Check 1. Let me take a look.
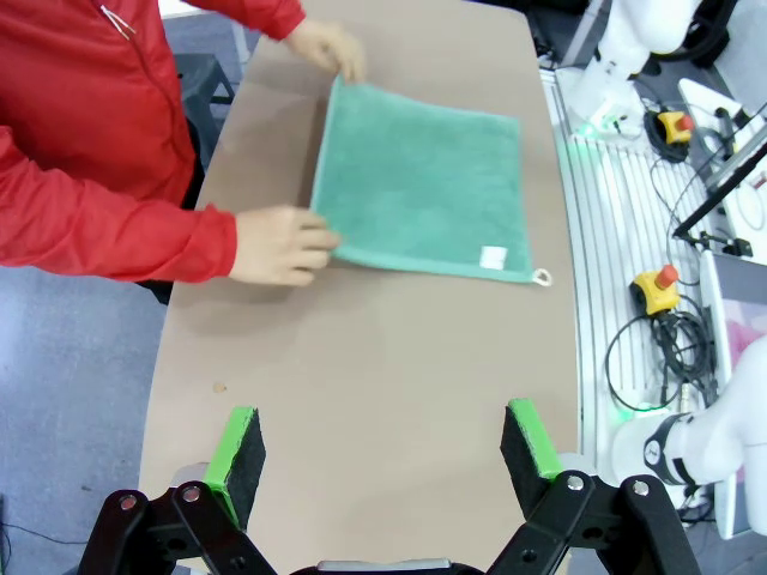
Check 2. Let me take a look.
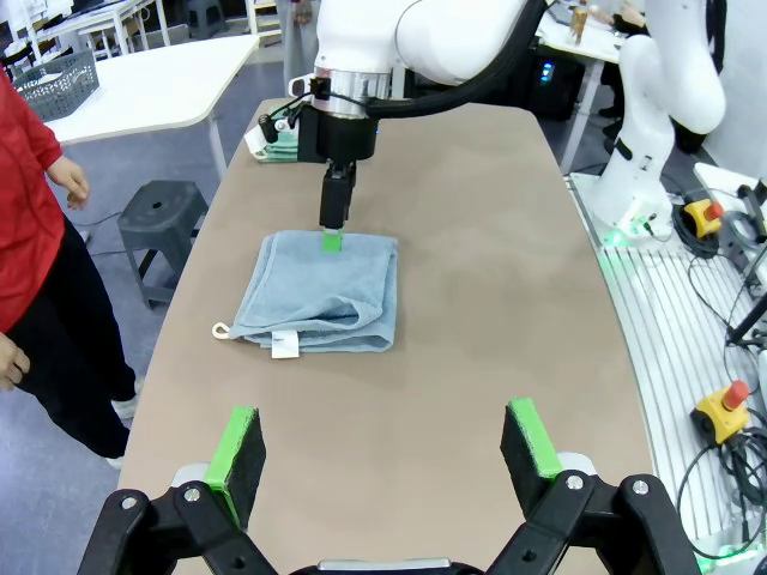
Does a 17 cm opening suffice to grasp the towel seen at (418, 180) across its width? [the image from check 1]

no

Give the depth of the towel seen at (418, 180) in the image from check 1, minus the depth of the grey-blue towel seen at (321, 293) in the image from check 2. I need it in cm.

13 cm

